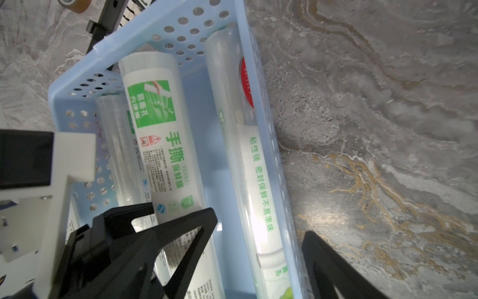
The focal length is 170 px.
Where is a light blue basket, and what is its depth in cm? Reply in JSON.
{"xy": [87, 82], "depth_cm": 18.5}
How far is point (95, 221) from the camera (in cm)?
13.1
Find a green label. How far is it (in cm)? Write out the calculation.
Position in the image: (150, 95)
Endpoints: (131, 107), (172, 98)
Size in pixels = √((172 - 131)² + (107 - 98)²) = 42 px
Physical size ≈ 3.2 cm
Depth = focal length · physical size / size in pixels = 170 · 3.2 / 42 = 13.0 cm
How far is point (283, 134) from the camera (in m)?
0.182
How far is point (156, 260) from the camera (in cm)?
13.3
